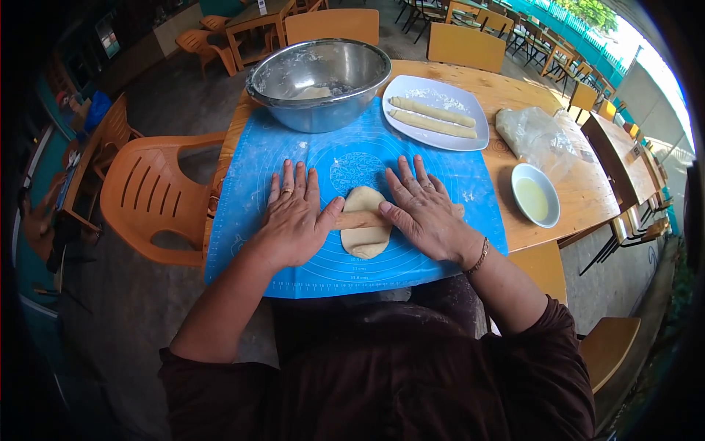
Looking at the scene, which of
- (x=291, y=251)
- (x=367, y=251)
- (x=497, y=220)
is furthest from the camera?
(x=497, y=220)

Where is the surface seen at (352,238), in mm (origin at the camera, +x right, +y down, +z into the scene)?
(-5, 32, 322)

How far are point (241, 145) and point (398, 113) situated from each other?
0.315 m

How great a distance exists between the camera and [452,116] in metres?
0.407

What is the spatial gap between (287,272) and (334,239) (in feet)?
0.269

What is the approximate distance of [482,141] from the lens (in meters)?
0.392

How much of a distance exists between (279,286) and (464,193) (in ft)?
1.085

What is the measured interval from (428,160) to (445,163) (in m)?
0.033

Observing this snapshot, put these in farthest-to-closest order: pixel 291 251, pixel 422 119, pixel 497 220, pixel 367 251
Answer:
pixel 422 119 → pixel 497 220 → pixel 367 251 → pixel 291 251

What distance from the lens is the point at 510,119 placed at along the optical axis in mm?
379

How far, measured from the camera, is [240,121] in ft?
1.390

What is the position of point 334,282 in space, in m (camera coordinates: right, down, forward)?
(-0.030, 0.091, 0.302)

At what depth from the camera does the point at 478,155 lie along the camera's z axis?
39.1 cm

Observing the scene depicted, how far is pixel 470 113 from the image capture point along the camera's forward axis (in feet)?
1.413

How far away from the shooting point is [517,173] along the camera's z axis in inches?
13.09

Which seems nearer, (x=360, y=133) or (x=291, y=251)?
(x=291, y=251)

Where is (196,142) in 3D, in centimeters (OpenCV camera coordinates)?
(-65.2, -30.0, 71.1)

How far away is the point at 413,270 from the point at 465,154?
251mm

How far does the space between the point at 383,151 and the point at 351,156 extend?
0.057 metres

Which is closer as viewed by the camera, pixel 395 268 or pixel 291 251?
pixel 291 251

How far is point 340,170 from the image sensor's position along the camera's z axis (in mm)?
369

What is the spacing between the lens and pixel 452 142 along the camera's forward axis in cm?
39.2
